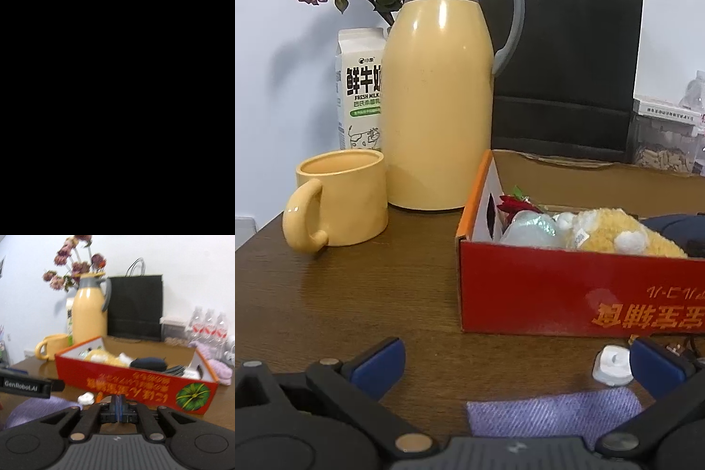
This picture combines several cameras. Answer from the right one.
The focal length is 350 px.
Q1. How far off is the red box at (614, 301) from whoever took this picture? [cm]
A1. 20cm

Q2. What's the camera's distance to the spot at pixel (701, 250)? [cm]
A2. 21cm

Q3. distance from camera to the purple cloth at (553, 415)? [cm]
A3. 15cm

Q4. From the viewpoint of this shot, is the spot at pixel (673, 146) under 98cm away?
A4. Yes

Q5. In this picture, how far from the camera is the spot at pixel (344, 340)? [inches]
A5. 9in

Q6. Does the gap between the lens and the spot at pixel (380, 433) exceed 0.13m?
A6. No

